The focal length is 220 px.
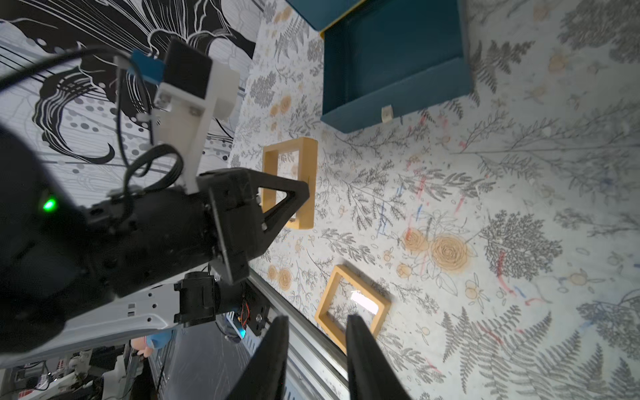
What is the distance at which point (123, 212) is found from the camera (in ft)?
0.419

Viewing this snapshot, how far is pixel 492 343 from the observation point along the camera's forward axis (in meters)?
0.224

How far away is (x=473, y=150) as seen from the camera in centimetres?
25.7

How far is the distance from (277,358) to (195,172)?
0.129m

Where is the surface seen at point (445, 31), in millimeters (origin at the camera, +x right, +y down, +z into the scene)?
(170, -207, 295)

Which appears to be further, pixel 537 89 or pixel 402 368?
pixel 402 368

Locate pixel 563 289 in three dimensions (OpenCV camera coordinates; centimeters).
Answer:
(21.9, 7.4, 19.7)

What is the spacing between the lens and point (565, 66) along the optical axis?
0.216 meters

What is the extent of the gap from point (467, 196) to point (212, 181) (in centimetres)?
26.4

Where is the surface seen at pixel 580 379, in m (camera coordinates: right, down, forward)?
(0.219, 0.139, 0.185)

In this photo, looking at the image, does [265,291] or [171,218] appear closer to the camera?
[171,218]

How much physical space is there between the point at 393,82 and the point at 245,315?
0.503 m

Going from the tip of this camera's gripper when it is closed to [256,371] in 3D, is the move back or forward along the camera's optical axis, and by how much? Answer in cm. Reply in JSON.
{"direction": "back", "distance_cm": 3.1}

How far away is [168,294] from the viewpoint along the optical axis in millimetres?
368

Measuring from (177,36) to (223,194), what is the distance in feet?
2.148

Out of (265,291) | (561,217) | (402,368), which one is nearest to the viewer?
(561,217)

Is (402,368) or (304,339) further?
(304,339)

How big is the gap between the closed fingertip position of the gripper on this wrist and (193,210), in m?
0.108

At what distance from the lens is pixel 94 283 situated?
0.414 ft

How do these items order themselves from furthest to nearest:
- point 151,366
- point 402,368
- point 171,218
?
point 151,366
point 402,368
point 171,218

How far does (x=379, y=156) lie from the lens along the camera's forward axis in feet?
1.106

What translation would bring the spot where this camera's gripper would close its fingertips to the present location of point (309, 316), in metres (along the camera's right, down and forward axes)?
(-0.013, 0.137, 0.289)

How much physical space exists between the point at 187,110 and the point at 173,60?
0.030 m

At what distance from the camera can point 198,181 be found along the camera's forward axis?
0.153 metres

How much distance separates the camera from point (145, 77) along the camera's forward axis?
5.90 inches

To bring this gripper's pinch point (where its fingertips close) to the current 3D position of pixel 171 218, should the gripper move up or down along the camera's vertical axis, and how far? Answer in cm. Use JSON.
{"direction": "up", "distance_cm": 3.9}

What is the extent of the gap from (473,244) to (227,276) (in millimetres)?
251
